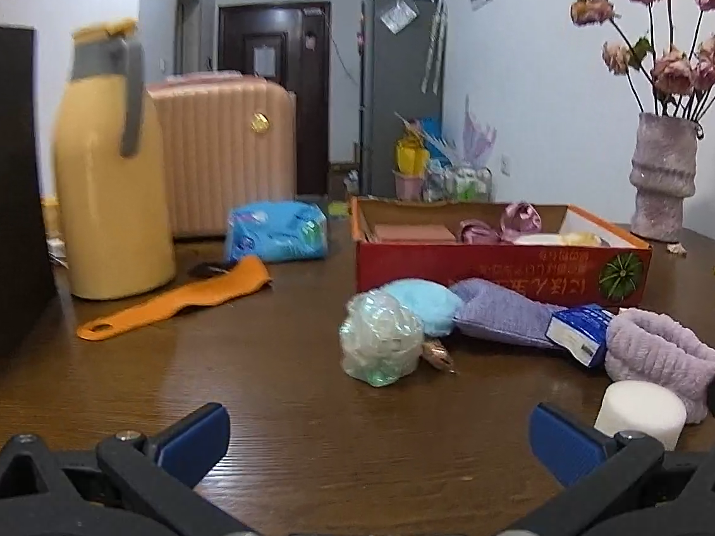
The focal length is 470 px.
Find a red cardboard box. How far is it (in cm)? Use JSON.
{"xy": [564, 275], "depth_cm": 45.8}
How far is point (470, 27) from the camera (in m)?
2.363
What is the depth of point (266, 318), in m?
0.435
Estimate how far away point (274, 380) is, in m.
0.337
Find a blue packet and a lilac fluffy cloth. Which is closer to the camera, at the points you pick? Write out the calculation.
Blue packet: pixel (280, 232), depth ~ 58.2 cm
Lilac fluffy cloth: pixel (652, 347), depth ~ 29.1 cm
Comparison: 29.1 < 58.2
Closer: lilac fluffy cloth
